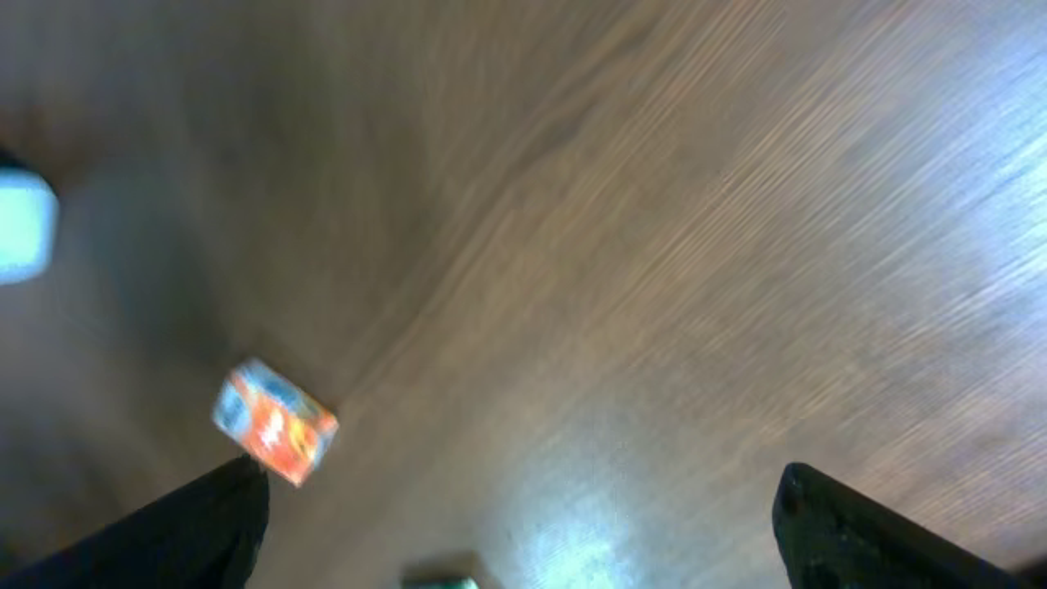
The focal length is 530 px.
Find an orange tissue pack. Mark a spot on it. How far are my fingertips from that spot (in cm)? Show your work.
Where the fingertips would meet: pixel (517, 488), depth ~ 9.5 cm
Orange tissue pack: pixel (267, 416), depth ~ 37.5 cm
Ahead = object depth - fingertip depth = 37.5 - 9.5 = 28.0 cm
Right of the fingertips ~ -17.8 cm
Down from the fingertips ~ 5.2 cm
Distance = sqrt(ahead**2 + right**2 + down**2) = sqrt(28.0**2 + (-17.8)**2 + 5.2**2) = 33.6 cm
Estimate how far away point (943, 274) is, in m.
0.23
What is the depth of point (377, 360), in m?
0.34
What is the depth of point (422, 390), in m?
0.34
